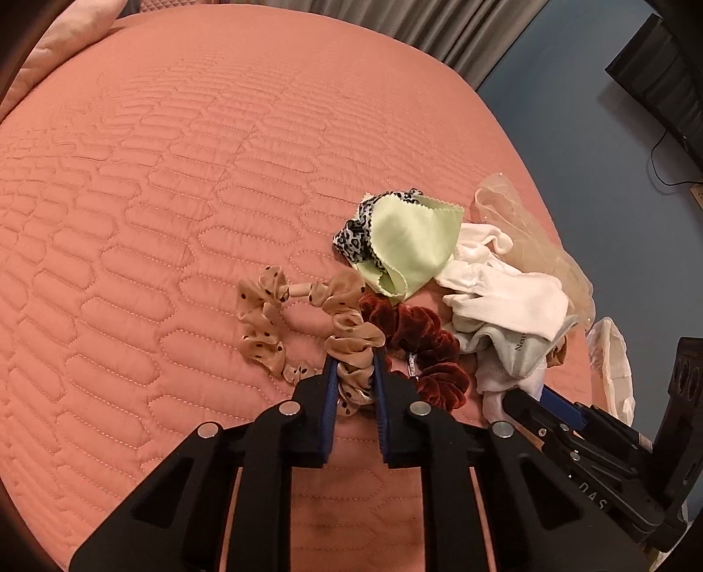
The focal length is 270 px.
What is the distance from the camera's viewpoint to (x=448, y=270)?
0.177 meters

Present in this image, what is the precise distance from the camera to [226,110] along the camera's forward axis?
202 mm

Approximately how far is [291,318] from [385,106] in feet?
1.041

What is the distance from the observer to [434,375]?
5.72 inches

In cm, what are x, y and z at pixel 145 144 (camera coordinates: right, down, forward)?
(-18.1, -12.3, 15.5)

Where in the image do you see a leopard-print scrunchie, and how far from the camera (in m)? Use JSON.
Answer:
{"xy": [351, 237], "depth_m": 0.166}

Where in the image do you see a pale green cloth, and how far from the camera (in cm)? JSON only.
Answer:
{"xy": [408, 242], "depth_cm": 15.8}

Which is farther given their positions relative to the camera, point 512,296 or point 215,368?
point 512,296

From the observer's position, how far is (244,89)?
0.225 meters

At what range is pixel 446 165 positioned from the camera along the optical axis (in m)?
0.288

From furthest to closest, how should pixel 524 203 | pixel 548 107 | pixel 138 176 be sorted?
pixel 548 107 > pixel 524 203 > pixel 138 176

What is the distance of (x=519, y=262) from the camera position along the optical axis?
23.2cm

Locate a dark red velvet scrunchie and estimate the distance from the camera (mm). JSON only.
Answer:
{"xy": [421, 347], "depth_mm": 151}

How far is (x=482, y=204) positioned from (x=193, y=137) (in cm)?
29.5

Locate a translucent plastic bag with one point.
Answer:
(613, 365)

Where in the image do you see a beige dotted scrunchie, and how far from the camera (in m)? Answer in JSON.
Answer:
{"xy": [263, 317], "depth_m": 0.128}

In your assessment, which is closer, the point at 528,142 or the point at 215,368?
the point at 215,368

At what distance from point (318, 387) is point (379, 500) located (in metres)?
0.090

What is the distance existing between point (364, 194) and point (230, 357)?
15.4cm

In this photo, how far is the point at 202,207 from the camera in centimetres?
15.3

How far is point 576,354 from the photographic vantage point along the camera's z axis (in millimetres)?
236

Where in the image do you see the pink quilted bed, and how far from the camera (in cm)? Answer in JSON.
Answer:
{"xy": [154, 198], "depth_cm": 14.2}

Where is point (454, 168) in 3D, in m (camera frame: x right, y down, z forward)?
(0.120, -0.145, 0.291)
